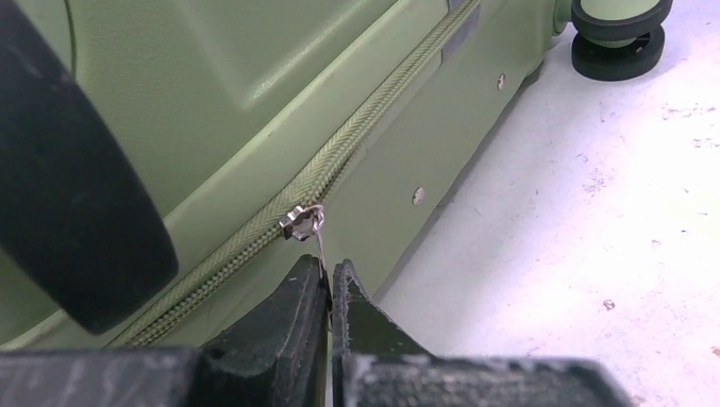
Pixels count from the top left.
What's the camera depth reading for point (691, 103)? -> The photo places point (691, 103) at a depth of 281 millimetres.
Tell me the distance from the viewpoint to point (265, 263). -> The distance between the lens and point (265, 263) is 145 millimetres.
what is distance of point (362, 24) to the camera -> The estimated depth of point (362, 24) from the camera is 150 millimetres.
What's the camera depth reading for point (630, 86)? -> From the viewpoint of this photo, point (630, 86) is 304 millimetres away.
In this picture, how far from the camera is point (525, 233)? -> Point (525, 233) appears at a camera distance of 252 millimetres.
Using depth, how far is point (147, 216) from point (102, 5)? -> From point (147, 216) to point (102, 5) it is 48 millimetres.
